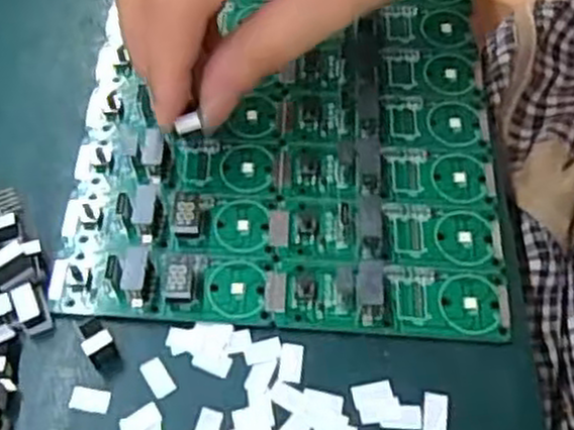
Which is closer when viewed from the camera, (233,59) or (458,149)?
(233,59)

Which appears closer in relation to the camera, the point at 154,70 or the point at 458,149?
the point at 154,70

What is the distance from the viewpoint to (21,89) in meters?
0.28

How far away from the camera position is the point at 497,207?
0.835 feet

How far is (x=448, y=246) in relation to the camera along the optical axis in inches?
9.77

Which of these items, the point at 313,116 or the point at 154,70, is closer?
the point at 154,70

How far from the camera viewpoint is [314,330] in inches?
9.28

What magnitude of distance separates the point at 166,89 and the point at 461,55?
0.12 meters

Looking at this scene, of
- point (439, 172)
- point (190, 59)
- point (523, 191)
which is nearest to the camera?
point (190, 59)

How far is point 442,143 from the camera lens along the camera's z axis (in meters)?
0.27

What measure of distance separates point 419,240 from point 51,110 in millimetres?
136

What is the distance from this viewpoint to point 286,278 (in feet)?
0.79

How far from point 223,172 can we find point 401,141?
0.200 feet

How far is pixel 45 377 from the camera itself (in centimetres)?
22.9

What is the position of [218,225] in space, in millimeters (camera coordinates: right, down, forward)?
(-22, 3, 249)

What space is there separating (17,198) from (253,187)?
7.8 centimetres

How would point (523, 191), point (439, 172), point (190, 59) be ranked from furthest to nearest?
point (523, 191)
point (439, 172)
point (190, 59)

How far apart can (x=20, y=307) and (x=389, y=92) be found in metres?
0.14

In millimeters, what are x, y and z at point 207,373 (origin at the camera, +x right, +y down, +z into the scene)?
(-23, 46, 230)

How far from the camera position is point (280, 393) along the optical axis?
0.23 meters

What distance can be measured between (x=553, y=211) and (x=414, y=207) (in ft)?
0.35

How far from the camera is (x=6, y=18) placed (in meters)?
0.30

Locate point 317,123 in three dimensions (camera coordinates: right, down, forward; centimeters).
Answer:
(1.1, -3.2, 26.8)
